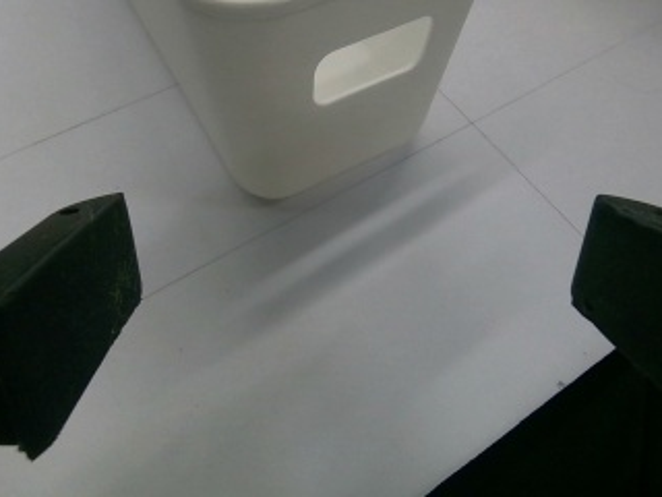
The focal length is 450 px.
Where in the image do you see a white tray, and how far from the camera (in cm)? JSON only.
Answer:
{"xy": [303, 94], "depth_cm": 12.9}

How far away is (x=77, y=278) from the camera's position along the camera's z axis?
2.78 inches

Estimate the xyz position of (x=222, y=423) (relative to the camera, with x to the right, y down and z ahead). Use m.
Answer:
(-0.036, 0.058, 0.147)

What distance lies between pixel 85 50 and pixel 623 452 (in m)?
0.284

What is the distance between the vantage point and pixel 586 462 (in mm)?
144

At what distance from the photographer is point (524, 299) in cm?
17.0

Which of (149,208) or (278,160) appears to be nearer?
(278,160)

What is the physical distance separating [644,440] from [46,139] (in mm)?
259

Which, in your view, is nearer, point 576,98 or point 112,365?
point 112,365

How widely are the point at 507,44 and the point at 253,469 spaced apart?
8.99 inches

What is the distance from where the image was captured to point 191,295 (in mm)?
167

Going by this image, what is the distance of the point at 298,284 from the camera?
17.0 centimetres

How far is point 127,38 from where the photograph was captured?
0.743 feet

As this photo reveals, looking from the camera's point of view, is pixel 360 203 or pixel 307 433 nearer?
pixel 307 433

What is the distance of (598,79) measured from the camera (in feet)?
0.729

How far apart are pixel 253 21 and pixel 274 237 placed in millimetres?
91

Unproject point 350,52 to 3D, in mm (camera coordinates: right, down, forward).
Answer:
(10, -97, 223)

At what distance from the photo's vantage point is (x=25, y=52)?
0.220 metres
